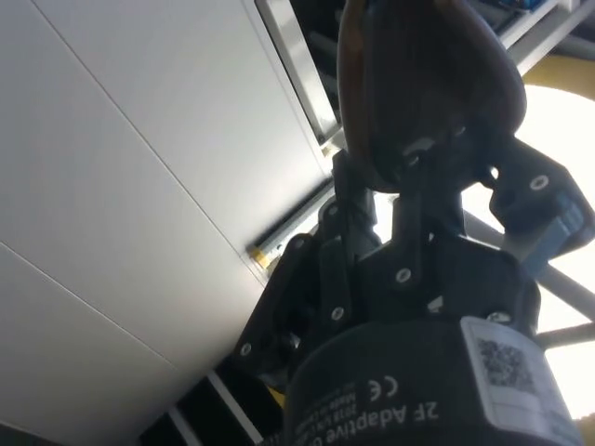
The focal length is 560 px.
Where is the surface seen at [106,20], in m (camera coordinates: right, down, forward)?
(-0.432, -0.477, 1.279)

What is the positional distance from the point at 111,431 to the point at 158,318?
66.9 centimetres

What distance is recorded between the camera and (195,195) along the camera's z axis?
1764 millimetres

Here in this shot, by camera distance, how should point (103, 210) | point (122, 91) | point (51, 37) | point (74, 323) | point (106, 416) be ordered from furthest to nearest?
point (106, 416) > point (74, 323) > point (103, 210) > point (122, 91) > point (51, 37)

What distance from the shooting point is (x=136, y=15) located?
1.314 metres

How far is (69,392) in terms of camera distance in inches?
79.99

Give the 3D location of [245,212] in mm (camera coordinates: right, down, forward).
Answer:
(-185, -72, 1949)

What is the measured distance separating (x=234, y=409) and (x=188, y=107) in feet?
4.508

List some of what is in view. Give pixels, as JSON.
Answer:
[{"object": "dark cup", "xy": [418, 84]}]

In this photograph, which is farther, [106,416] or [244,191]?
[106,416]

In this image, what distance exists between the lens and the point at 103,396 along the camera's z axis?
7.131 ft

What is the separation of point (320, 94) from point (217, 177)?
424mm

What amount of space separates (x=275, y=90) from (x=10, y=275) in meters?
0.907

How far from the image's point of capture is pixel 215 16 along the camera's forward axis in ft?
4.720

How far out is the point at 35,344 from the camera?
1.773 meters

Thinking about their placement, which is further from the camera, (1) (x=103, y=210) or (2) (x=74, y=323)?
(2) (x=74, y=323)

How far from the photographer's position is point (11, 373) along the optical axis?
179.8 cm

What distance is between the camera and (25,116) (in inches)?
51.03
